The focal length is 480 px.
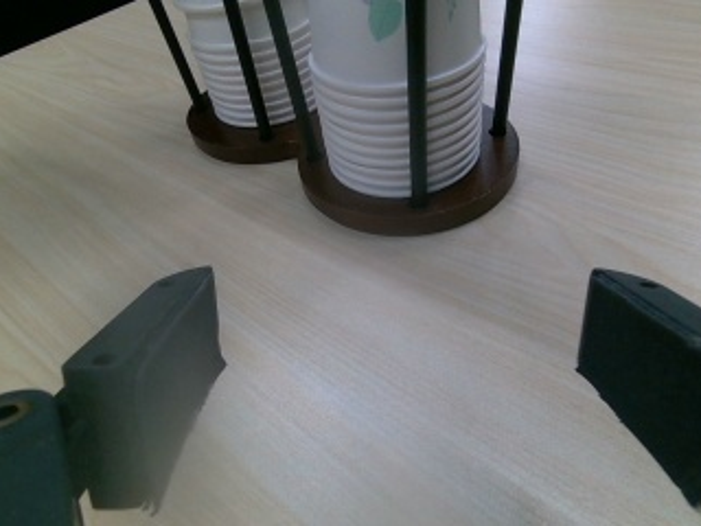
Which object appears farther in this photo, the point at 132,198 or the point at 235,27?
the point at 132,198

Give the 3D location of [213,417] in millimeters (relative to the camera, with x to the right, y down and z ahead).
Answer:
(-46, 52, 161)

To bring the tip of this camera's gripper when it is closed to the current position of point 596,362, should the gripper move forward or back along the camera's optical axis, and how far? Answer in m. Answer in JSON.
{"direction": "back", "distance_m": 0.022}

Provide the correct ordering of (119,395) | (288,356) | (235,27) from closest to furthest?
1. (119,395)
2. (288,356)
3. (235,27)

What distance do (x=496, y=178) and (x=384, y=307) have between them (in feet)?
0.26

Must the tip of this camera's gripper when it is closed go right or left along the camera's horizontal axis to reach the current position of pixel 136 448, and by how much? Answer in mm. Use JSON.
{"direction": "left", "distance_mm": 40}

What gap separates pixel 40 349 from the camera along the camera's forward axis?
0.630ft

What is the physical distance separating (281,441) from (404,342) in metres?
0.05

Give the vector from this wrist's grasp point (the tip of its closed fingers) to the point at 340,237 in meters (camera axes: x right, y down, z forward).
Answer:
(-0.014, -0.018, 0.100)

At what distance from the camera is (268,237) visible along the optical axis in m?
0.22

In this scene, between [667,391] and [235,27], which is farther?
[235,27]

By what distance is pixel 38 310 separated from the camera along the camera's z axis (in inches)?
8.20

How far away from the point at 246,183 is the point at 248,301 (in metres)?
0.08

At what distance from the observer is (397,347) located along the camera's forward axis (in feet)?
0.56

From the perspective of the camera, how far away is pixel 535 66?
0.29 meters

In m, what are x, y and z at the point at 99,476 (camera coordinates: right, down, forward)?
(-0.036, 0.031, 0.068)

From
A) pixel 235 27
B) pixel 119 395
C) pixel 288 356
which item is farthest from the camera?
pixel 235 27

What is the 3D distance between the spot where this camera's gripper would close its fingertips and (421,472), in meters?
0.06

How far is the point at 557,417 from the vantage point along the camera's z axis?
144 millimetres

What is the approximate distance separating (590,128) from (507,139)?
0.05 metres

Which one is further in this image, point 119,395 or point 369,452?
point 369,452

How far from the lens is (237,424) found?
0.16 metres

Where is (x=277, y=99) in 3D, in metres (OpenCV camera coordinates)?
(-0.039, -0.087, 0.254)

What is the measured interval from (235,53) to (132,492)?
0.22 m

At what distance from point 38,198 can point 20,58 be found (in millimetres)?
259

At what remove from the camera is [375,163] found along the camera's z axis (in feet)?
0.64

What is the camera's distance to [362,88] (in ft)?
0.57
